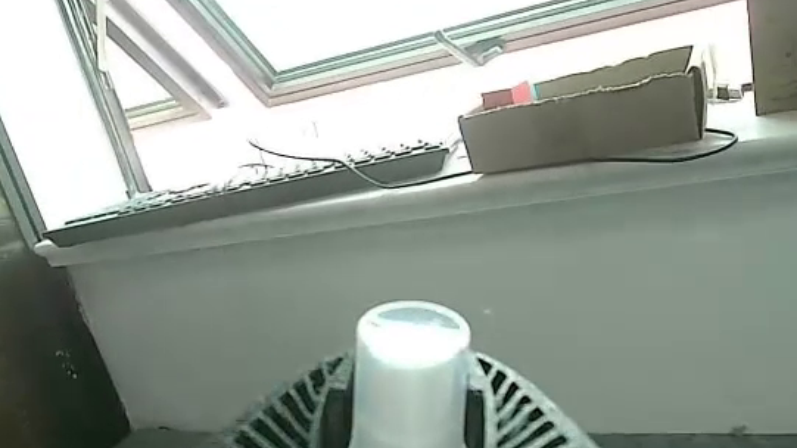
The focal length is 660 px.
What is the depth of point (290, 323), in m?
0.686
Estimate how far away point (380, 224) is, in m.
0.598
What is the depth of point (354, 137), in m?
1.060
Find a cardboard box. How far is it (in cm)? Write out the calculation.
Pixel: (640, 103)
Endpoints: (464, 140), (706, 90)
Apparent size = sqrt((706 - 464)^2 + (140 - 90)^2) = 247 px
Real size: about 17.5 cm
Distance from the camera = focal length * real size / apparent size = 660 * 17.5 / 247 = 46.8 cm
